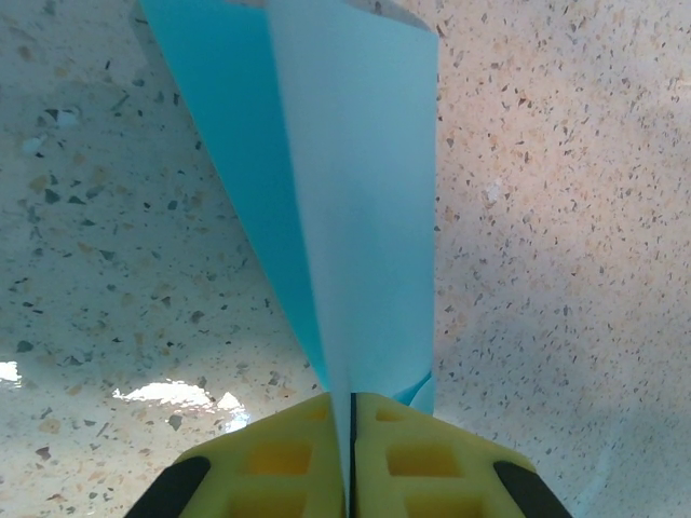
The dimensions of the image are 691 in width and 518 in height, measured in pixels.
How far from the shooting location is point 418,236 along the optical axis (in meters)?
0.130

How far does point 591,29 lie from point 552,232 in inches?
2.83

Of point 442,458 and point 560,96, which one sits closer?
point 442,458

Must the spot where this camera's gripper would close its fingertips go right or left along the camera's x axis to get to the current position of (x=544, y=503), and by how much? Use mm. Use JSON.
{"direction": "right", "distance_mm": 24}

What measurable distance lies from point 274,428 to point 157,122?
0.067 metres

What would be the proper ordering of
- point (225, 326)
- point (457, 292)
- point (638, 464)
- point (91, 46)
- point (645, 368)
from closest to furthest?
1. point (91, 46)
2. point (225, 326)
3. point (457, 292)
4. point (645, 368)
5. point (638, 464)

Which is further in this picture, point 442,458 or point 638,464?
point 638,464

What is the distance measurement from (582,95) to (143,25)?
0.144m

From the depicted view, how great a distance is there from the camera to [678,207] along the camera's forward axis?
203 millimetres

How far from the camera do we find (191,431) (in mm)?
110

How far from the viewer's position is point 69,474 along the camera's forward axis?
0.322 ft

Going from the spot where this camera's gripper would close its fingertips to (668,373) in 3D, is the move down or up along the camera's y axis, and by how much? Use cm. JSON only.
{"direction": "down", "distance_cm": 3.4}

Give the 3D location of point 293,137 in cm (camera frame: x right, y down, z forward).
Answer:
(-1.3, -3.0, 10.3)

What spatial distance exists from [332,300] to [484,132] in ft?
0.236

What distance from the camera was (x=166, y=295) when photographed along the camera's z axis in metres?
0.099

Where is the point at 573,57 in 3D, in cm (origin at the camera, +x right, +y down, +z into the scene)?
(7.9, -6.9, 14.4)

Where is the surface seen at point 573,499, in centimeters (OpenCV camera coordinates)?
(12.4, 13.1, 22.6)

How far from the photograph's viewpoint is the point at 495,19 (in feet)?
0.408

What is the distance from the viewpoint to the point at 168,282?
0.098 meters

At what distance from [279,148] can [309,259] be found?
0.030 meters

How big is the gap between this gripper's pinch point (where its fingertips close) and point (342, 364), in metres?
0.034

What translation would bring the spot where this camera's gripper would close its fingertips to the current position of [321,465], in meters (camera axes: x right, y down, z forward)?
(-0.005, -0.004, -0.031)

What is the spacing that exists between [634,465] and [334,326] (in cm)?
24.7

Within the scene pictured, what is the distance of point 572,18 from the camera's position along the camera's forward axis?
0.139m

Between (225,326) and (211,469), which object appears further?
(225,326)

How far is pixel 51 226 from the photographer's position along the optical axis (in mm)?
85

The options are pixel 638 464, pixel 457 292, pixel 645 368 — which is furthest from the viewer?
pixel 638 464
